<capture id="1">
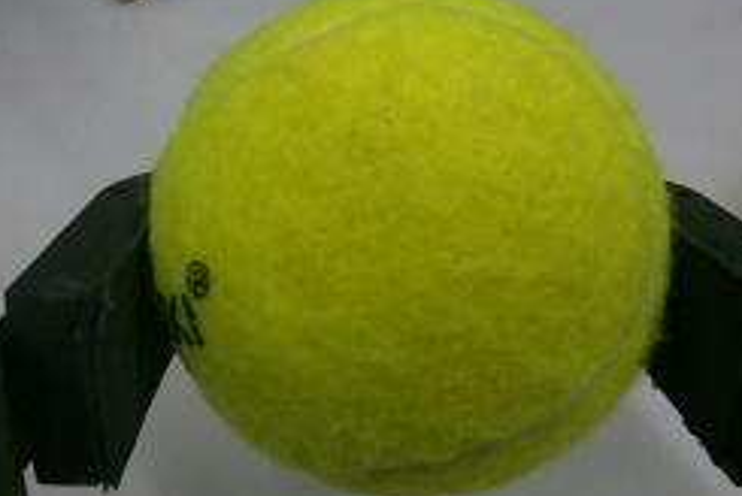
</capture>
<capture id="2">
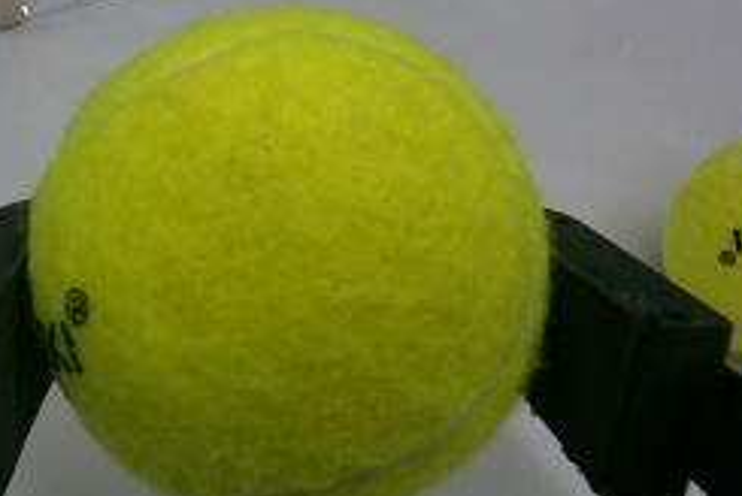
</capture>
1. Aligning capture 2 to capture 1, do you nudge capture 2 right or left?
Right
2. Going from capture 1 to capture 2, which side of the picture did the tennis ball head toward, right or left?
Left
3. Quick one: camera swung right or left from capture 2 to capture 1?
Left
